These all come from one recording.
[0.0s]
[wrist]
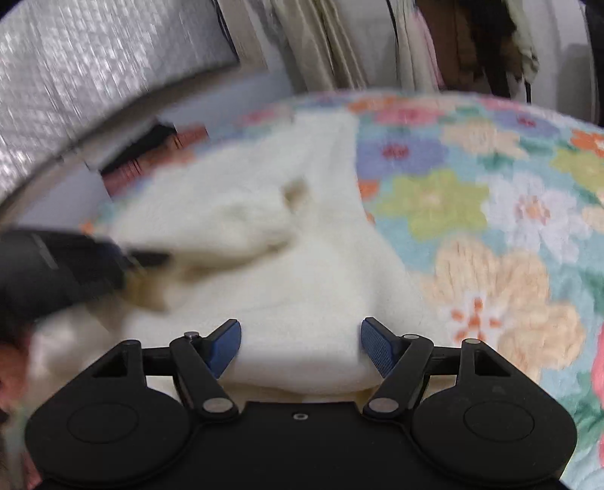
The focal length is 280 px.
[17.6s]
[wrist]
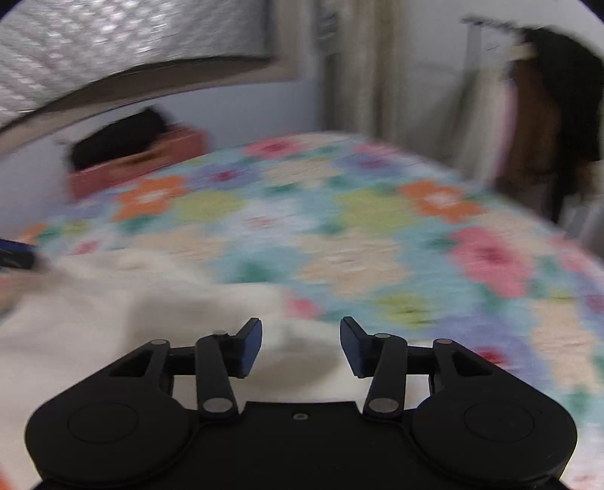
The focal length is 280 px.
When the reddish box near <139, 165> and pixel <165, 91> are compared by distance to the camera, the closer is the reddish box near <139, 165>.
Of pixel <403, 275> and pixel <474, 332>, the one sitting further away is pixel <403, 275>.
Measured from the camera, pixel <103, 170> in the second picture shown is 551 mm away.
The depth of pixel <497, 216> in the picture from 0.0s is 216 mm.
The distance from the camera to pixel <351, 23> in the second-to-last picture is 1065 mm.
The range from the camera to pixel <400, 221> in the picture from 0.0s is 252 mm.
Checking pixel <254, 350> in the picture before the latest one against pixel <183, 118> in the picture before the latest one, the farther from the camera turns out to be pixel <183, 118> in the picture before the latest one.
